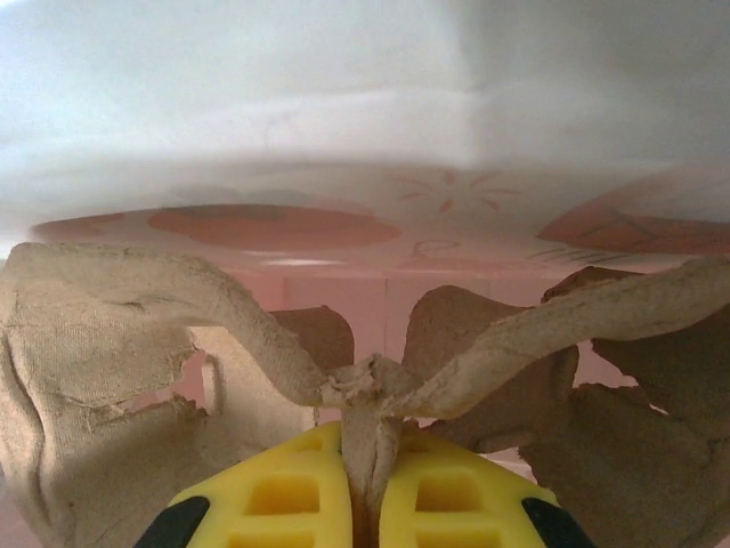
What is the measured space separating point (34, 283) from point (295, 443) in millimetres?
62

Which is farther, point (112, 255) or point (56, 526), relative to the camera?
point (56, 526)

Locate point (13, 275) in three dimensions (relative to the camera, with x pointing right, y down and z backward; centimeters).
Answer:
(-7.1, -0.1, -8.9)

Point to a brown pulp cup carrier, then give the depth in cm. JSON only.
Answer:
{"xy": [104, 376], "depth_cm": 10.8}

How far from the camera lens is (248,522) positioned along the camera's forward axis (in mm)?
58

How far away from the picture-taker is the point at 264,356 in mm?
71

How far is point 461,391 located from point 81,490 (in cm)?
9.8

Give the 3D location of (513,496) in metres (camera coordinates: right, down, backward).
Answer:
(0.021, 0.031, -0.063)

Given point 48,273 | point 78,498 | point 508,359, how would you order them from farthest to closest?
point 78,498 → point 48,273 → point 508,359

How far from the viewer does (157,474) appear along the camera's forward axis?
0.390 feet

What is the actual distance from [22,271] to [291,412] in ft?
0.209

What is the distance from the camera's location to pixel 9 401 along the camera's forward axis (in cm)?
9.6

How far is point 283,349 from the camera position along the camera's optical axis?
2.79 inches

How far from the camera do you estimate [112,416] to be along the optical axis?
0.112m

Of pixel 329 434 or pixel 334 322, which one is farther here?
pixel 334 322

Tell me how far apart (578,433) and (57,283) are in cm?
12.9

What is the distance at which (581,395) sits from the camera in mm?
122

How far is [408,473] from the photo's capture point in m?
0.071
